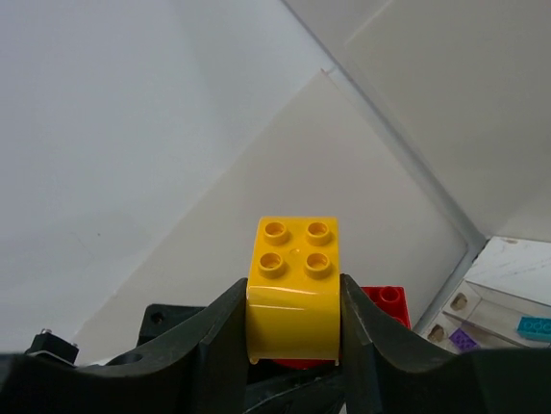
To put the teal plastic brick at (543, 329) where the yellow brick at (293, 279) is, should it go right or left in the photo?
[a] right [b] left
[b]
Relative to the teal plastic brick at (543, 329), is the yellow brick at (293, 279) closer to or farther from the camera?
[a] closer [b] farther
[a]
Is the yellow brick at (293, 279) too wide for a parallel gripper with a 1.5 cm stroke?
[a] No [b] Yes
[b]
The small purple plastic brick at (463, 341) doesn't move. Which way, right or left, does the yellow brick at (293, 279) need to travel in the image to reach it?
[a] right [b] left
[a]
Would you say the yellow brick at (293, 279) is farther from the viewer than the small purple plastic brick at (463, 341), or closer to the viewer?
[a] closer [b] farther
[a]
